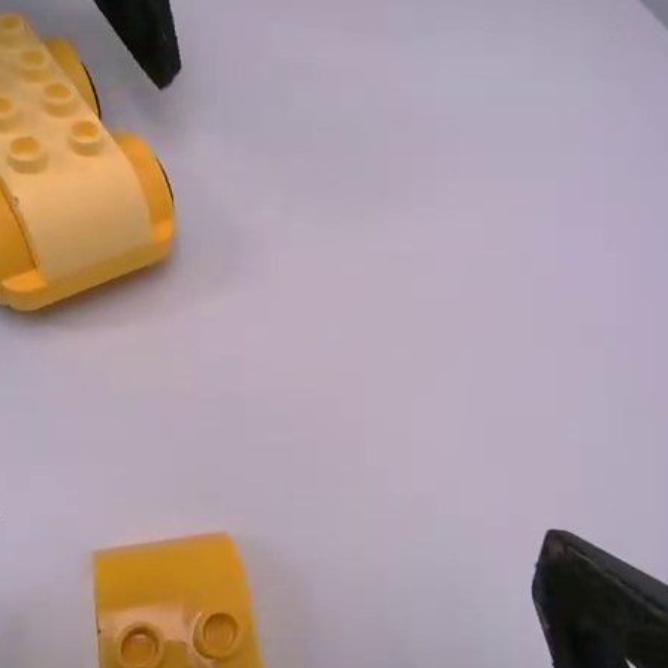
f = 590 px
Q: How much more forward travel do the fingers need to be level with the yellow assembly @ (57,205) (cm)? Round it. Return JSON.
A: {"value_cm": 8}
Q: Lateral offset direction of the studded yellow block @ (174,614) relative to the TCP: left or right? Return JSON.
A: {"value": "left"}
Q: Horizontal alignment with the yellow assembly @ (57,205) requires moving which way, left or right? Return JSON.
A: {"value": "left"}
